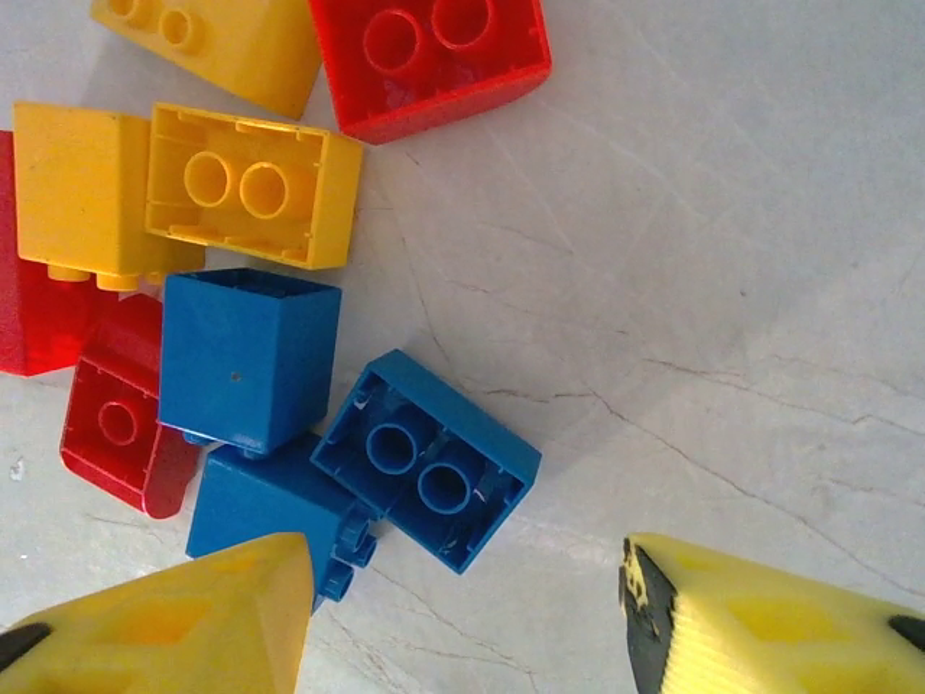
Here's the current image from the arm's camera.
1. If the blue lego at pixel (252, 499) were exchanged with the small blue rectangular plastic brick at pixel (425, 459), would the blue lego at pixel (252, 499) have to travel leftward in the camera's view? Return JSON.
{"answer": "no"}
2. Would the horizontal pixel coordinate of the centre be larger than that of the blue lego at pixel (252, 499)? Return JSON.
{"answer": "yes"}
